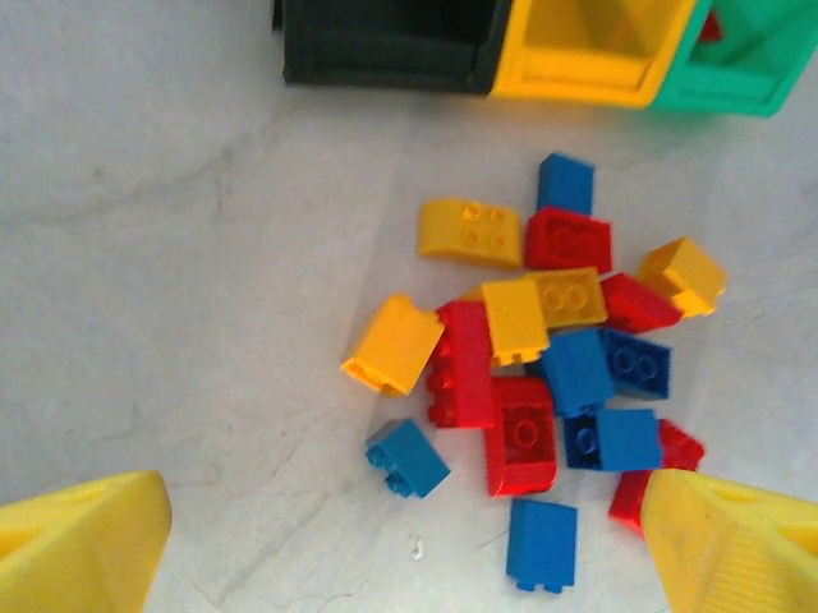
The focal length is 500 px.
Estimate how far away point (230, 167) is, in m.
0.266
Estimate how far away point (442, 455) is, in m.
0.265
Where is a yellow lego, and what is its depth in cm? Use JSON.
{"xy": [464, 230], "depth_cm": 27.8}
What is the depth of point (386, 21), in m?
0.315
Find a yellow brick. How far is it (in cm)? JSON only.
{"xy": [571, 300], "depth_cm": 29.0}
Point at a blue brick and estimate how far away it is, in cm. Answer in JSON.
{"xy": [399, 450], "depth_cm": 22.8}
